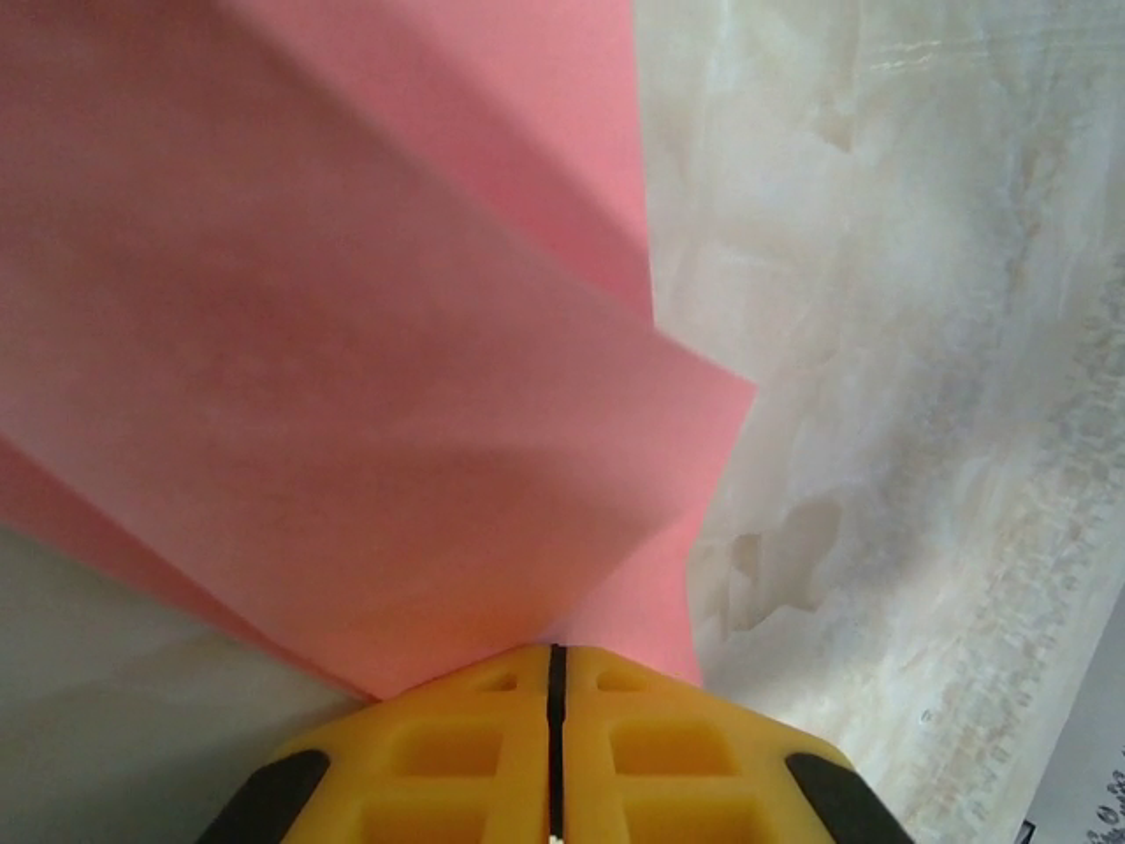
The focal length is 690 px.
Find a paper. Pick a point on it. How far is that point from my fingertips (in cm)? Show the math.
Where the fingertips would meet: pixel (556, 680), depth ≈ 9.4 cm
Paper: pixel (361, 426), depth ≈ 6.7 cm
Forward = object depth - fingertip depth = 6.7 - 9.4 = -2.7 cm
Right of the fingertips ≈ -1.9 cm
Down from the fingertips ≈ -3.4 cm
Total distance = sqrt(forward^2 + right^2 + down^2) = sqrt((-2.7)^2 + (-1.9)^2 + (-3.4)^2) = 4.7 cm
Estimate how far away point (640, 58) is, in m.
0.075
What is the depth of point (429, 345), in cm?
6.9
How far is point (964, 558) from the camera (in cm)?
21.7
